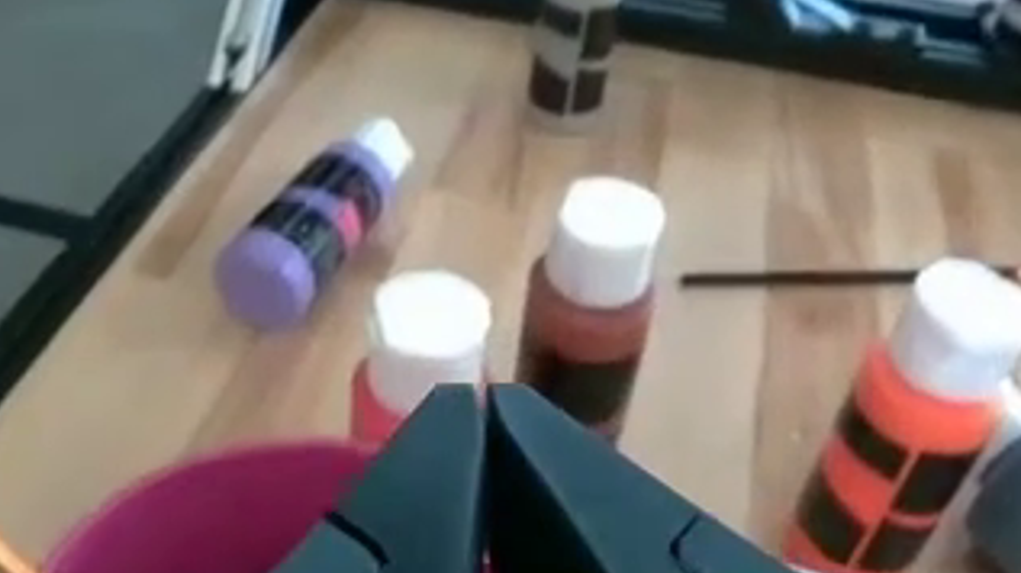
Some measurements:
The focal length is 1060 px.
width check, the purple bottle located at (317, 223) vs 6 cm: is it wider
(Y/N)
N
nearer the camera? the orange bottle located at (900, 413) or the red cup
the red cup
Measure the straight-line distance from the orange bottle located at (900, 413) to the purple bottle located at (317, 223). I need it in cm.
19.1 cm
